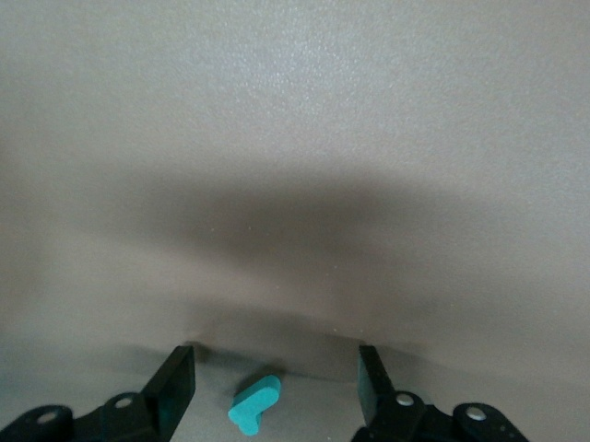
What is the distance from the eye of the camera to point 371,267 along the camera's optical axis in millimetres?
142

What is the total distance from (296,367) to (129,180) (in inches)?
4.07

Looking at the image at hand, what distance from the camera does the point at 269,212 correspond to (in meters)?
0.14

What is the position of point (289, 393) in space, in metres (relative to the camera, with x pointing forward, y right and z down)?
(0.157, -0.004, 0.075)

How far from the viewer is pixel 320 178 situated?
134 millimetres

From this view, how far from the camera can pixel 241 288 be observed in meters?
0.15

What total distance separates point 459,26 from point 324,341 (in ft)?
0.42

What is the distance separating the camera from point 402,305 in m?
0.14

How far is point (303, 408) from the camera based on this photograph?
159 millimetres

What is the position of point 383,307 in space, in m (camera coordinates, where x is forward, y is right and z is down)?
(0.146, 0.035, 0.034)

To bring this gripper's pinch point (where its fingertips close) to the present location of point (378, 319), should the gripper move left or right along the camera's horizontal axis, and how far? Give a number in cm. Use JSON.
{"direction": "right", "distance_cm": 4.4}

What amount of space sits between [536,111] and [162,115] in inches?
5.31

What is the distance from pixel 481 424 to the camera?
97 millimetres

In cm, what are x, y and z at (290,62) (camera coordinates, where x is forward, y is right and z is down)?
(12.5, -0.2, -5.7)

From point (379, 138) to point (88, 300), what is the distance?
5.34 inches

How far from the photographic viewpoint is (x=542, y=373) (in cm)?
15.1

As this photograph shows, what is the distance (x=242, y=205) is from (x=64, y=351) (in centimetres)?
10.5

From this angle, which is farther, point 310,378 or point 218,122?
point 310,378

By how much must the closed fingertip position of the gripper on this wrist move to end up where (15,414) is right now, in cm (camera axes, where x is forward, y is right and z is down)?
(0.0, -12.0, 2.6)

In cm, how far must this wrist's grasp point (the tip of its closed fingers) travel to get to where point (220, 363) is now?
2.5

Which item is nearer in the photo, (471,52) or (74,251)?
(471,52)

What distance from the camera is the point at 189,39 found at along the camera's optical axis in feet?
0.41

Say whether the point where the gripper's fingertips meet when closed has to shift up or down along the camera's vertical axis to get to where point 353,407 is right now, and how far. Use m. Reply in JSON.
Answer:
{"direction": "down", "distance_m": 0.019}

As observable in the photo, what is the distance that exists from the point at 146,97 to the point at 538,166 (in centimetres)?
14.6
